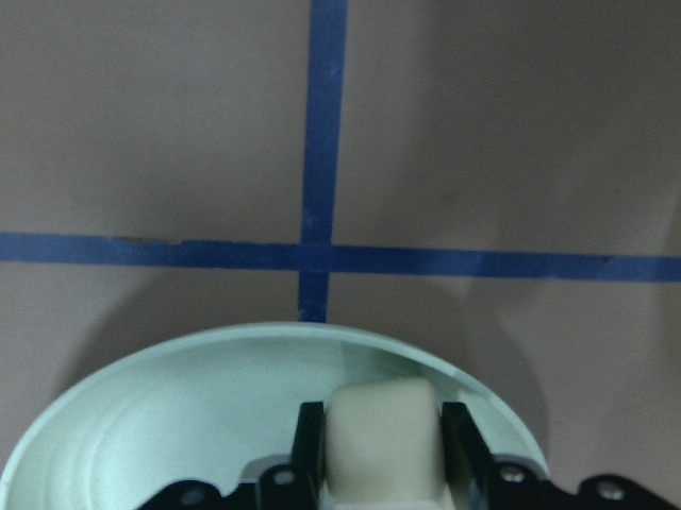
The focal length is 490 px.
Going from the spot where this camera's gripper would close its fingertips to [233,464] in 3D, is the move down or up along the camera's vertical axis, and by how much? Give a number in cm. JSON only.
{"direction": "down", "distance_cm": 2.3}

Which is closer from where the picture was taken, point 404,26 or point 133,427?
point 404,26

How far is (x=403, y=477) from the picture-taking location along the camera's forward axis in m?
0.132

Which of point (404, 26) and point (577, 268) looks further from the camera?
point (577, 268)

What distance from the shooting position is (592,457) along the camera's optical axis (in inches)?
8.09

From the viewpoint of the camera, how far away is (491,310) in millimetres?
172

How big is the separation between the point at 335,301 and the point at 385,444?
50mm

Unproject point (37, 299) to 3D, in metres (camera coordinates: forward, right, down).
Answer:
(0.159, -0.100, 0.015)

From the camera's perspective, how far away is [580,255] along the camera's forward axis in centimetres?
16.5

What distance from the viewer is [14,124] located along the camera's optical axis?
0.449 feet

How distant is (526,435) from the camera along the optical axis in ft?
0.533

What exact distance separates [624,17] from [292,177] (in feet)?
0.338

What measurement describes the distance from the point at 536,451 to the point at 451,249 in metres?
0.075

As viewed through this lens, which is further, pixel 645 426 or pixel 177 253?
pixel 645 426

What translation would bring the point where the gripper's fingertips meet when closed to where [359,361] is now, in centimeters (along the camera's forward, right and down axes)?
(0.9, -0.7, -2.1)

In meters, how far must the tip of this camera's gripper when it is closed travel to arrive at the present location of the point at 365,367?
0.022

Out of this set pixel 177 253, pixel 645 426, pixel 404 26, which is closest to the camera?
pixel 404 26

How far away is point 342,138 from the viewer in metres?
0.144

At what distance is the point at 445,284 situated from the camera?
16.6 centimetres

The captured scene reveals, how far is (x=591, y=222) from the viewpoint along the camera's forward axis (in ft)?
0.527

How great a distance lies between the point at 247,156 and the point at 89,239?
0.184ft

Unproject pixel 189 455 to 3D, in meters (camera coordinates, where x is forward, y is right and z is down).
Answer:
(0.187, -0.059, 0.077)

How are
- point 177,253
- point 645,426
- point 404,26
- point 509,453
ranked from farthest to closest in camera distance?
point 645,426, point 509,453, point 177,253, point 404,26

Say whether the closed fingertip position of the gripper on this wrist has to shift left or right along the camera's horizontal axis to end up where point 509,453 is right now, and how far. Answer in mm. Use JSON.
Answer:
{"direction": "right", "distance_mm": 47}

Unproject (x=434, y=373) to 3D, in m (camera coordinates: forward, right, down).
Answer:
(0.160, 0.029, 0.039)

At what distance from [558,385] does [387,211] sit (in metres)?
0.099

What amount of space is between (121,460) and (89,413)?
0.104ft
